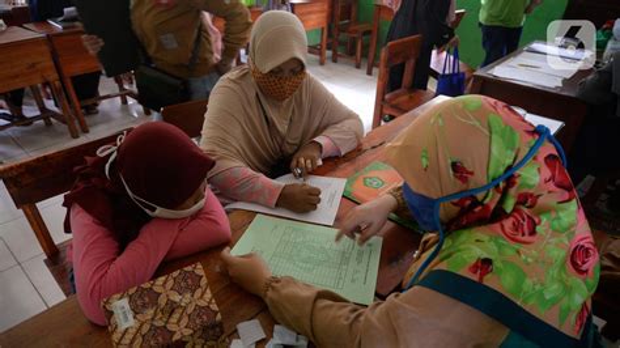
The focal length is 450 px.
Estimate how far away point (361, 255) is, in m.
0.900
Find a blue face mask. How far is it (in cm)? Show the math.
Pixel: (432, 206)
Edge pixels: (406, 287), (552, 135)
Size in pixels = √((552 − 406)² + (287 − 135)²) = 211 px
Actual size ≈ 34.6 cm
Depth = focal length × actual size ÷ size in pixels = 450 × 34.6 ÷ 211 = 73.8 cm
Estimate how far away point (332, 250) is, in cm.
91.1
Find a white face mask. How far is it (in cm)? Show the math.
Pixel: (140, 200)
Edge pixels: (97, 149), (183, 217)
Size in pixels = √((183 − 97)² + (217 − 149)²) = 110 px
Actual size ≈ 21.8 cm
Depth = focal length × actual size ÷ size in pixels = 450 × 21.8 ÷ 110 = 89.2 cm
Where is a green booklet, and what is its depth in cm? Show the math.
Pixel: (314, 255)
Edge pixels: (245, 232), (376, 276)
Size in pixels = √((376 − 245)² + (276 − 232)²) = 138 px
Actual size ≈ 27.4 cm
Depth = focal length × actual size ÷ size in pixels = 450 × 27.4 ÷ 138 = 89.3 cm
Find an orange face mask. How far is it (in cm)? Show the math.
Pixel: (277, 84)
Edge pixels: (254, 80), (298, 85)
Size in pixels = √((298 − 254)² + (85 − 80)²) = 44 px
Actual size ≈ 12.0 cm
Depth = focal length × actual size ÷ size in pixels = 450 × 12.0 ÷ 44 = 122.7 cm
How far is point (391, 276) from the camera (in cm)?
85.9
